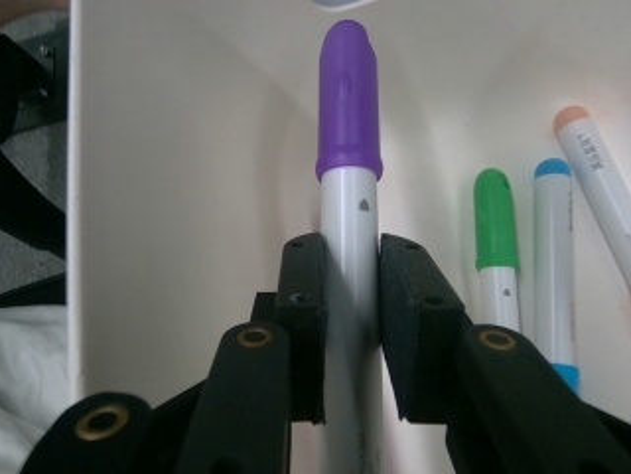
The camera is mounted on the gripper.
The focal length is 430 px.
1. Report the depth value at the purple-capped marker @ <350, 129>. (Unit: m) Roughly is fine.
0.10 m, roughly.
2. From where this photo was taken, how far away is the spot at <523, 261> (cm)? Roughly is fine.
Depth: 19 cm.
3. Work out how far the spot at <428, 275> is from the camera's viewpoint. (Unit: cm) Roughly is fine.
Its depth is about 8 cm.
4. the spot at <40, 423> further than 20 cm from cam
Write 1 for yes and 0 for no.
1
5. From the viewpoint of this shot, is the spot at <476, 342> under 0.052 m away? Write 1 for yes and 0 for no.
0
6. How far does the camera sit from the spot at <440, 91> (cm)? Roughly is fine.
Roughly 20 cm from the viewpoint.
